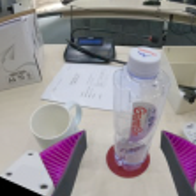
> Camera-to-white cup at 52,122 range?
Approximately 31.7 cm.
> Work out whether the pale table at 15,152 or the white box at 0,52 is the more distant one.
The white box, by depth.
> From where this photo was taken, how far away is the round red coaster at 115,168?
The depth is 28.8 cm.
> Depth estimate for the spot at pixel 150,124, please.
Somewhere near 17.1 cm.
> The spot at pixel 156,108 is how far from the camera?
Close to 15.3 cm.
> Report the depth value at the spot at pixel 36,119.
Its depth is about 28.6 cm.
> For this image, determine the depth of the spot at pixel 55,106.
The camera is 29.5 cm from the spot at pixel 55,106.
